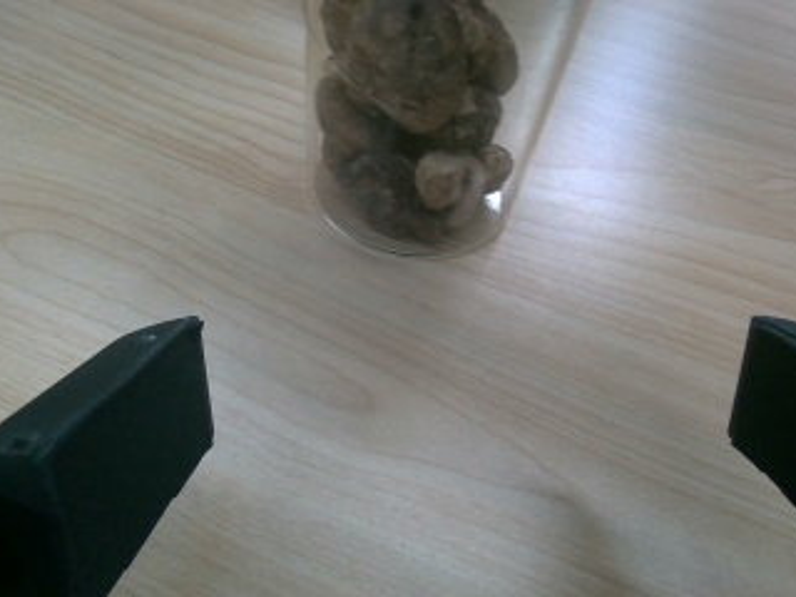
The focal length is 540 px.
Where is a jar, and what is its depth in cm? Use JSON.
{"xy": [434, 70], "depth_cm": 11.3}
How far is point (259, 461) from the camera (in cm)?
11.1
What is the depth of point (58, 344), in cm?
12.1
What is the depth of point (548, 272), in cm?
15.8
